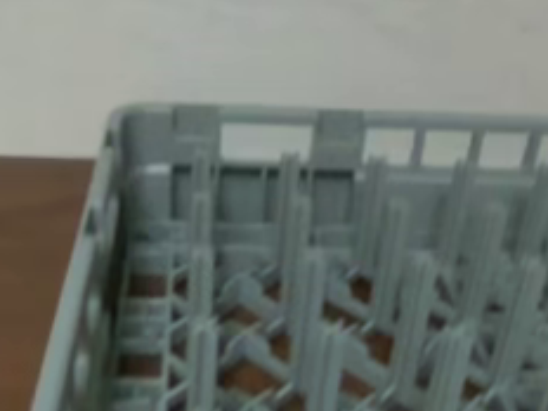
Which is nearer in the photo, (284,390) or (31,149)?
(284,390)

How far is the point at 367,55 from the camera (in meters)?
0.608

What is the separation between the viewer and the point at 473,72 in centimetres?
62.4

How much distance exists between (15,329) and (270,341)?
0.148 metres

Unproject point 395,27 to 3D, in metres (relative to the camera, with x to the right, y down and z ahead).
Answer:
(0.094, -0.140, 0.599)

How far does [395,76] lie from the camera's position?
24.39 inches

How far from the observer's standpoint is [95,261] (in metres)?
0.347

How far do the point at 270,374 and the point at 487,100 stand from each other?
0.335 m

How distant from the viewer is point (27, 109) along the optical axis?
0.604 m

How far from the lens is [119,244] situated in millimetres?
449

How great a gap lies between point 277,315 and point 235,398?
0.259ft

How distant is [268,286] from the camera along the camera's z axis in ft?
1.603

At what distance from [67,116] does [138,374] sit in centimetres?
27.9

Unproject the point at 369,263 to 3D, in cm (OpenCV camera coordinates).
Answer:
(5.9, 3.6, 49.7)

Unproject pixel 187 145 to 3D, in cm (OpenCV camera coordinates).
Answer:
(-5.7, -4.0, 49.9)

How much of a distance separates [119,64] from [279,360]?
0.283m

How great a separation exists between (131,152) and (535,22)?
0.338m

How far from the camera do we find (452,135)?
1.796 ft

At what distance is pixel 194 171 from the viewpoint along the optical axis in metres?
0.466
